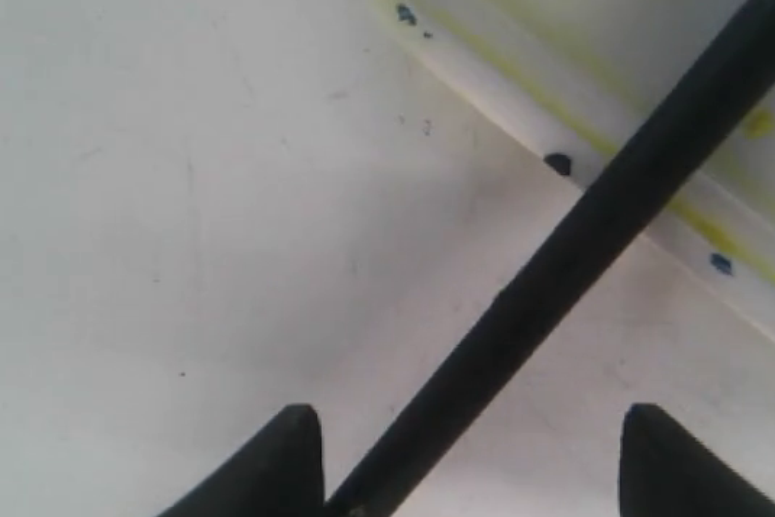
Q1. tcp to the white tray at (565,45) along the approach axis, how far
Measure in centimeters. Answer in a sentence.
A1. Along the gripper's pointing direction, the white tray lies ahead of the fingertips by 4.7 centimeters.

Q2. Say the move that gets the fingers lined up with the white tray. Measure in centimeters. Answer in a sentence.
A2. In the plane normal to the approach direction, the tool must move to align with the white tray by 1.9 centimeters right and 6.3 centimeters up.

